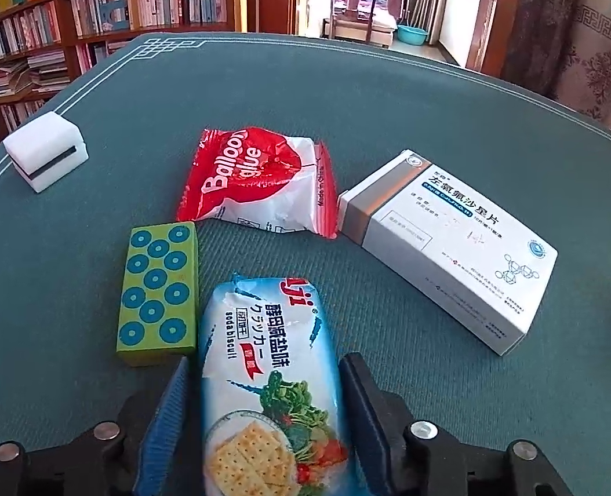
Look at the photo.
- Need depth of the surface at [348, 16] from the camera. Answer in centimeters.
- 261.4 cm
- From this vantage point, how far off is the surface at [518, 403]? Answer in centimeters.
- 12.1 cm
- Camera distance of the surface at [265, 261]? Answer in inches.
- 6.2 in
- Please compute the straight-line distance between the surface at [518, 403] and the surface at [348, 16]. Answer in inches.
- 128.0 in
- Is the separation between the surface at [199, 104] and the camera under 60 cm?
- yes
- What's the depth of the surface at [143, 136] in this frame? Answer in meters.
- 0.221 m
